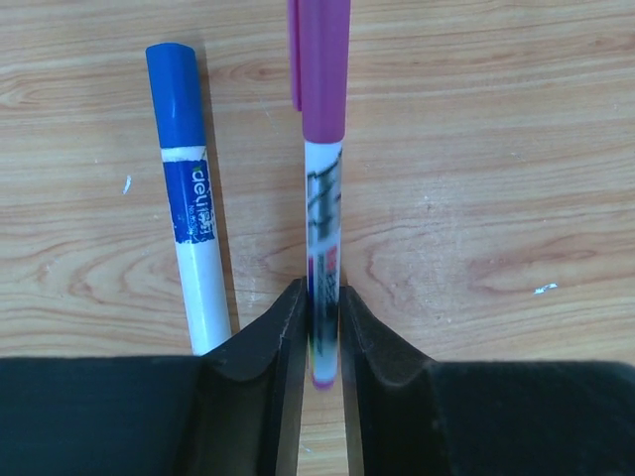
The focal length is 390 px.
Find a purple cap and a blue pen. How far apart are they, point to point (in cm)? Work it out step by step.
Purple cap: pixel (318, 24), depth ≈ 7.6 cm
Blue pen: pixel (173, 71), depth ≈ 11.9 cm
Difference in the image plane ≈ 4.7 cm
Depth difference = 11.9 − 7.6 = 4.3 cm
Straight-line distance = √(difference in the image plane² + depth difference²) = √(4.7² + 4.3²) = 6.4 cm
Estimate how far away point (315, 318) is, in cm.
12.6
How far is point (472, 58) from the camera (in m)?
0.132
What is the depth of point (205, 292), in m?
0.138
